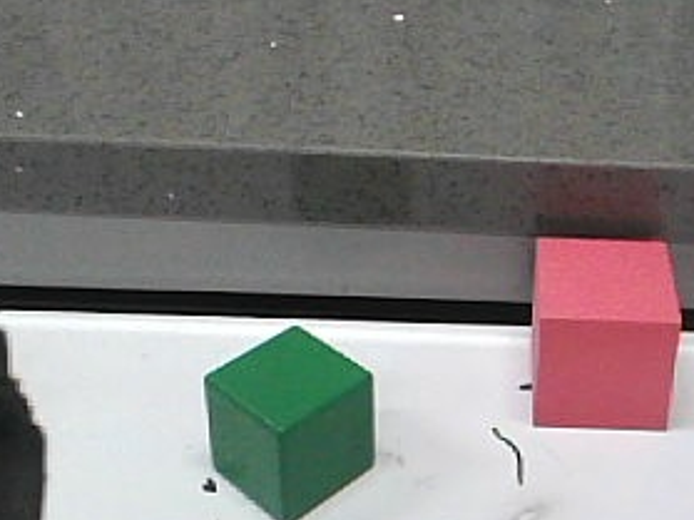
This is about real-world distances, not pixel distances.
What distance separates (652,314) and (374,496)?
13.6 centimetres

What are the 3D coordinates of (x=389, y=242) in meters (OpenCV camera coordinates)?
(0.020, -0.008, 0.580)

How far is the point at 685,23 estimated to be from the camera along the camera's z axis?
2.162ft

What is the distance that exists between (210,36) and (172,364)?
0.18 meters

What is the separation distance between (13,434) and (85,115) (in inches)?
19.75

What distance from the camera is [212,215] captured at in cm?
58.0

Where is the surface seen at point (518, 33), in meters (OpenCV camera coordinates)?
(0.093, -0.123, 0.652)

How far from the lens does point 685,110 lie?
0.58 m

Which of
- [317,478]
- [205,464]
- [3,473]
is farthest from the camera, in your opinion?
[205,464]

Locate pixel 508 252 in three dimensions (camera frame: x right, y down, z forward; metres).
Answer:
(0.076, -0.003, 0.575)

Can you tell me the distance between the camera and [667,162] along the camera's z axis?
1.753ft

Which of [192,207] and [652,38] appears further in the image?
[652,38]

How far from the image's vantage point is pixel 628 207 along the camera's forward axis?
0.55 meters

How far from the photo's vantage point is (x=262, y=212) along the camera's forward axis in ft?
1.89

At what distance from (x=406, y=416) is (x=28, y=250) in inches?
7.97

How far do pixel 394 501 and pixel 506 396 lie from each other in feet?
0.26

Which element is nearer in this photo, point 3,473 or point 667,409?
point 3,473

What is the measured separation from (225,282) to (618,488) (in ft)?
0.71

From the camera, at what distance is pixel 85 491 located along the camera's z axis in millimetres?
519

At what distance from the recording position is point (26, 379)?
22.76 inches

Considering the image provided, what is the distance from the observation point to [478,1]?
68.8cm

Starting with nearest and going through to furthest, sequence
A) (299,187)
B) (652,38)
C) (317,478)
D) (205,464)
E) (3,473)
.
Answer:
(3,473) < (317,478) < (205,464) < (299,187) < (652,38)

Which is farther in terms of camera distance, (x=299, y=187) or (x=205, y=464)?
(x=299, y=187)
